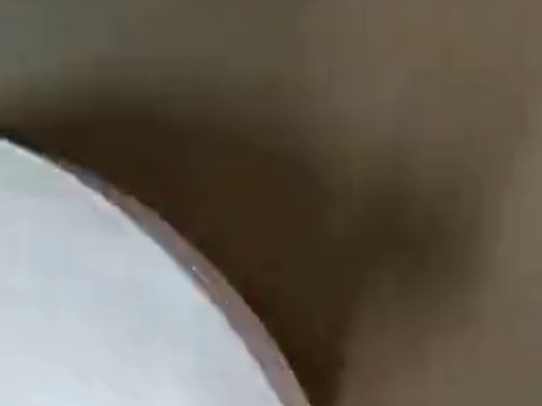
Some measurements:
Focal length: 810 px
Can you measure the point at (375, 277) to the point at (291, 400)? I need it in centimetres. Just the number.
Answer:
4.4
what depth is the point at (471, 137) at
I need it in centimetres. Just the number.
Answer:
16.5
Looking at this photo, is the point at (291, 400) farther from the camera than the point at (524, 325)?
Answer:
no
how far away is the point at (367, 220) from the point at (524, 325)
I need it in centimetres. Just the number.
Answer:
4.1
8 centimeters — is the point at (375, 277) closer than that to the camera?
Answer:
no
Find the depth of the point at (367, 220). I need it in centimetres. Just the number.
Answer:
17.7
Along the viewing direction, how far away is the point at (377, 298)? I need it in centimetres. Just the number.
Answer:
18.1
what is distance of the point at (258, 9) to the camera
I need it in centimetres. Just the number.
Answer:
17.4
